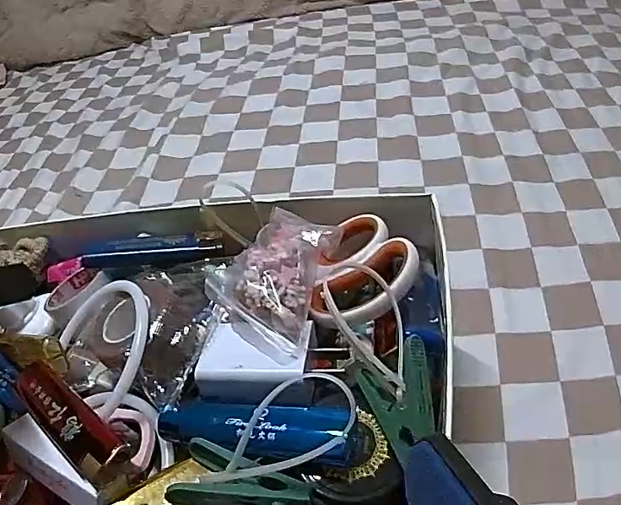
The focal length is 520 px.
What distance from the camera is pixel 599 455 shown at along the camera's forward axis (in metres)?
0.245

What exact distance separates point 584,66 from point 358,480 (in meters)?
0.569

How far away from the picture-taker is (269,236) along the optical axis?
247 millimetres

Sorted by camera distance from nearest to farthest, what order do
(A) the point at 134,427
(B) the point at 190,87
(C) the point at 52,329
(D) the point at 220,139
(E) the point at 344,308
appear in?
(A) the point at 134,427 → (E) the point at 344,308 → (C) the point at 52,329 → (D) the point at 220,139 → (B) the point at 190,87

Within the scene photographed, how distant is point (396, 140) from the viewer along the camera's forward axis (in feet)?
1.610

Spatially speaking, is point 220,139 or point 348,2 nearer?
point 220,139

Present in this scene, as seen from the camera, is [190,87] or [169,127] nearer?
[169,127]

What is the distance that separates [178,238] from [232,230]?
3.0 centimetres

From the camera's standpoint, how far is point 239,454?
0.575 ft

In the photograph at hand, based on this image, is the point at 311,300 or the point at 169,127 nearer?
the point at 311,300

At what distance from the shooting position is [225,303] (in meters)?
0.225

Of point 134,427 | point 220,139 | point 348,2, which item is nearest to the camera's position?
point 134,427

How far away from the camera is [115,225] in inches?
12.05

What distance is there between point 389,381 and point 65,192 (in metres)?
0.487

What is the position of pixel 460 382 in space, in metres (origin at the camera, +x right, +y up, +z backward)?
(0.094, -0.076, -0.302)

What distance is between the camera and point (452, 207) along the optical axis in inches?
16.28

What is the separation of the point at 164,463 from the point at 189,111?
0.500m

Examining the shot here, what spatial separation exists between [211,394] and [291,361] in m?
0.035

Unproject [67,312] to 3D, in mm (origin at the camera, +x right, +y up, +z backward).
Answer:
(-128, -31, -254)

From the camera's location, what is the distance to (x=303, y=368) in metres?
0.197

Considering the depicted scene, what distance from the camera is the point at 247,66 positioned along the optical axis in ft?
2.236

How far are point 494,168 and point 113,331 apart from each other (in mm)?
349

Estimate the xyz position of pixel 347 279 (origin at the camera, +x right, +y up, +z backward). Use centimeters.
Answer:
(1.6, -1.2, -22.7)
